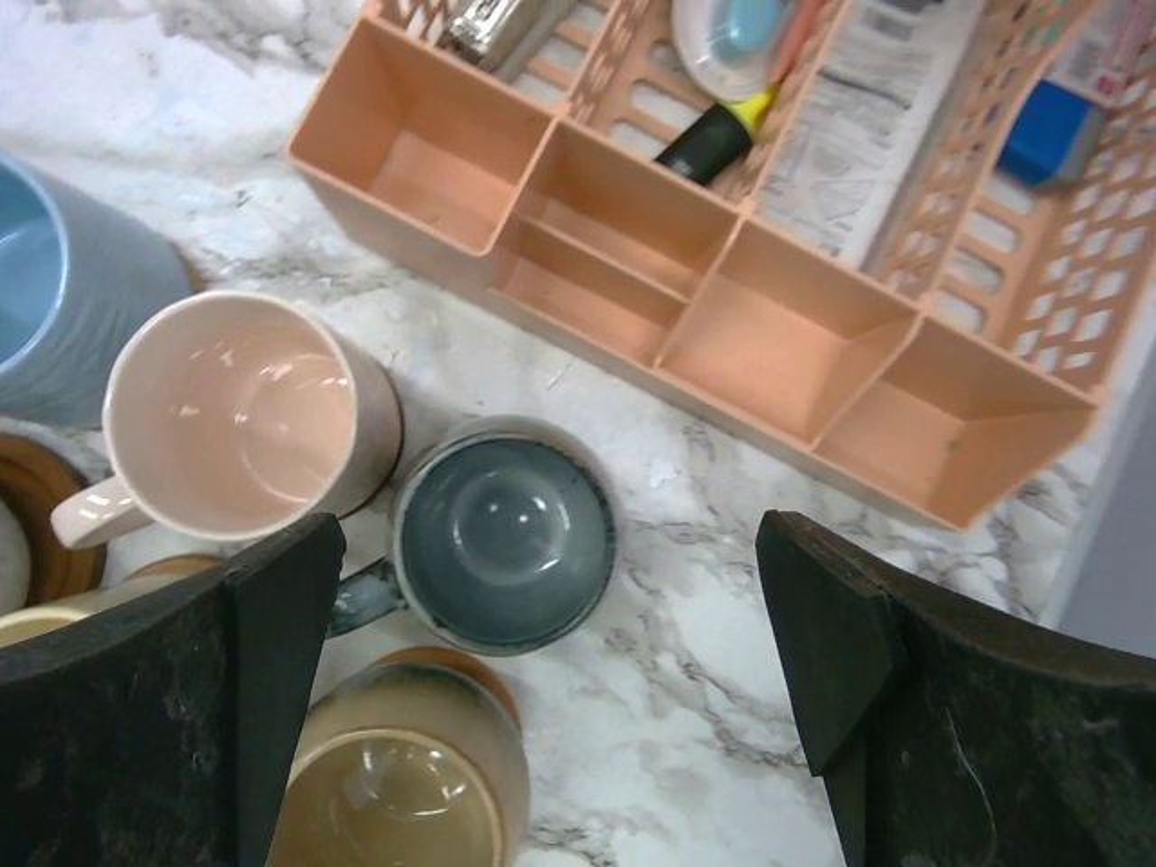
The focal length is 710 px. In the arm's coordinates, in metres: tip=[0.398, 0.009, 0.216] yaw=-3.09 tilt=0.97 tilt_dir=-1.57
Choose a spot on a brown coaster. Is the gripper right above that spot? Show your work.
Brown coaster: pixel (38, 479)
Where the gripper would land: (527, 508)
Gap right in the picture ≈ -0.221 m
Gap up in the picture ≈ 0.014 m
Picture right, in the arm's axes = (cos(yaw), sin(yaw)) = (cos(-3.09), sin(-3.09)) = (-0.999, -0.052)
Picture up, in the arm's axes = (-sin(yaw), cos(yaw)) = (0.052, -0.999)
Move = gap right × picture right + gap up × picture up = -0.221 × (-0.999, -0.052) + 0.014 × (0.052, -0.999) = (0.222, -0.002) m
Goal = tip + move = (0.398, 0.009) + (0.222, -0.002) = (0.620, 0.007) m
Length of the move = √(0.222² + (-0.002)²) = 0.222 m
Lined up (within 0.02 m)? 0.222 ≥ 0.02, so no
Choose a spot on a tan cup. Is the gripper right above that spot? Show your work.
Tan cup: pixel (250, 419)
Where the gripper would land: (527, 508)
Gap right in the picture ≈ -0.128 m
Gap up in the picture ≈ 0.042 m
Picture right, in the arm's axes = (cos(yaw), sin(yaw)) = (cos(-3.09), sin(-3.09)) = (-0.999, -0.052)
Picture up, in the arm's axes = (-sin(yaw), cos(yaw)) = (0.052, -0.999)
Move = gap right × picture right + gap up × picture up = -0.128 × (-0.999, -0.052) + 0.042 × (0.052, -0.999) = (0.130, -0.035) m
Goal = tip + move = (0.398, 0.009) + (0.130, -0.035) = (0.528, -0.026) m
Length of the move = √(0.130² + (-0.035)²) = 0.135 m
Lined up (within 0.02 m)? 0.135 ≥ 0.02, so no
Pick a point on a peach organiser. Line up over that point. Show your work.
Peach organiser: pixel (515, 197)
Where the gripper would land: (527, 508)
Gap right in the picture ≈ -0.006 m
Gap up in the picture ≈ 0.116 m
Picture right, in the arm's axes = (cos(yaw), sin(yaw)) = (cos(-3.09), sin(-3.09)) = (-0.999, -0.052)
Picture up, in the arm's axes = (-sin(yaw), cos(yaw)) = (0.052, -0.999)
Move = gap right × picture right + gap up × picture up = -0.006 × (-0.999, -0.052) + 0.116 × (0.052, -0.999) = (0.012, -0.116) m
Goal = tip + move = (0.398, 0.009) + (0.012, -0.116) = (0.410, -0.107) m
Length of the move = √(0.012² + (-0.116)²) = 0.117 m
Lined up before the move (within 0.02 m)? 0.117 ≥ 0.02, so no
